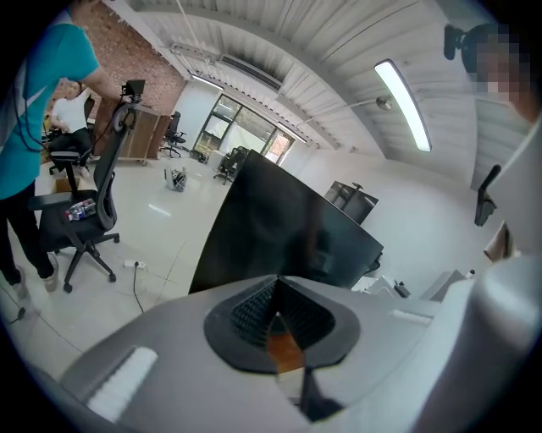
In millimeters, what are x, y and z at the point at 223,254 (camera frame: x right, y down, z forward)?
(-96, 76, 229)

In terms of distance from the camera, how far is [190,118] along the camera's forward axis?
3.649 metres

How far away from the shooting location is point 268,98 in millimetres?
3238

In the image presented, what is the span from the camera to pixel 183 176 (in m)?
1.881

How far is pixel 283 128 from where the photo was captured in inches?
179.78

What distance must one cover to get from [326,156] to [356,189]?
2.439m

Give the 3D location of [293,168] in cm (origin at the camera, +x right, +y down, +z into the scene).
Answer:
(84.6, -193.7, 517.1)

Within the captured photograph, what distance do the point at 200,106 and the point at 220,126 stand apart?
1.121 metres

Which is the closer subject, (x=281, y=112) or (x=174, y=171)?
(x=174, y=171)

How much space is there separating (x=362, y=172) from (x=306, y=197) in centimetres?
325.5

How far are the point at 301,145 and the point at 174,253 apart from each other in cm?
548.4

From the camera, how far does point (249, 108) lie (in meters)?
4.122

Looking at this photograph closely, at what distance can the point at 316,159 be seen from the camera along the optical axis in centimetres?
443.7

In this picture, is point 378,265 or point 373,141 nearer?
point 378,265

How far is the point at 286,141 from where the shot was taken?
499.6 centimetres

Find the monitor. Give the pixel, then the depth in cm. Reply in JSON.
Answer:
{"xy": [284, 233], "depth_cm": 24.8}

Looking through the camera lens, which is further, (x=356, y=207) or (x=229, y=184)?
(x=229, y=184)

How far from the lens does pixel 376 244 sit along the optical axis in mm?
393
